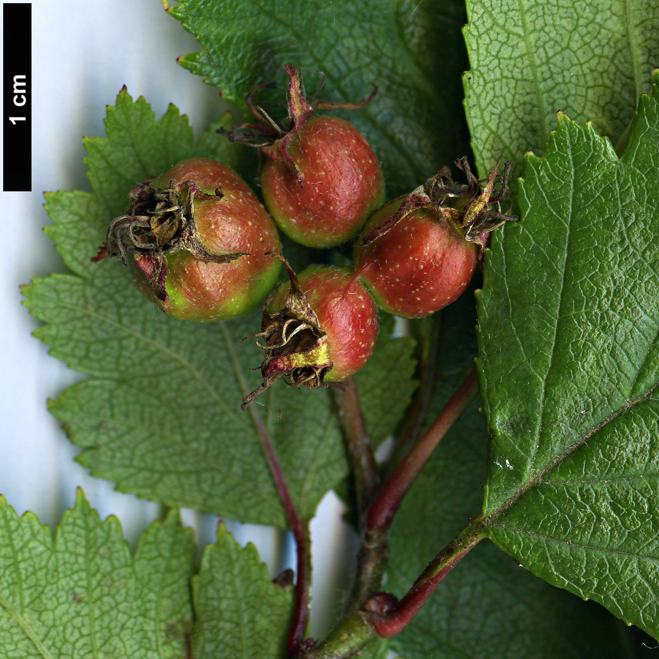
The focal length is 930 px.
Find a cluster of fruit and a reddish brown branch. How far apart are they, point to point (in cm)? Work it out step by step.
Cluster of fruit: pixel (315, 209), depth ≈ 4.8 cm
Reddish brown branch: pixel (418, 458), depth ≈ 5.3 cm
Gap across the image ≈ 1.5 cm
Depth gap = 5.3 - 4.8 = 0.5 cm
Straight-line distance = √(gap across the image² + depth gap²) = √(1.5² + 0.5²) = 1.6 cm
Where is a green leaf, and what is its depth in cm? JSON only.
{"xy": [169, 365], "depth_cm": 5.5}
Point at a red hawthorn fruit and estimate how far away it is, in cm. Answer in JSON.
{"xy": [198, 242], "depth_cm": 4.5}
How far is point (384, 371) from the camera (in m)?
0.06
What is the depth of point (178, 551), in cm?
5.5
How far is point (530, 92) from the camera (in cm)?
5.0
